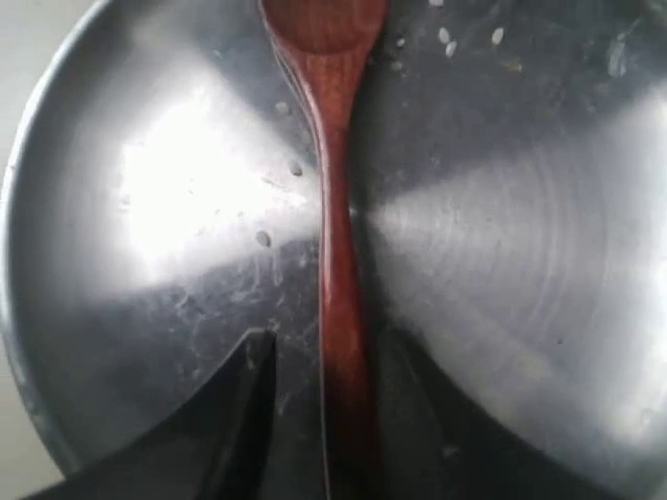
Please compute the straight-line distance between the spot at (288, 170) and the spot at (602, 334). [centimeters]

around 9.2 centimeters

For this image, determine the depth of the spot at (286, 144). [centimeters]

around 14.5 centimeters

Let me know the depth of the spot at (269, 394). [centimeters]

around 10.9 centimeters

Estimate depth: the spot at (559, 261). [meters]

around 0.134 meters

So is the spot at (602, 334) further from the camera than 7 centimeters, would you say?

yes

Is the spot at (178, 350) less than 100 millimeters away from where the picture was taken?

no

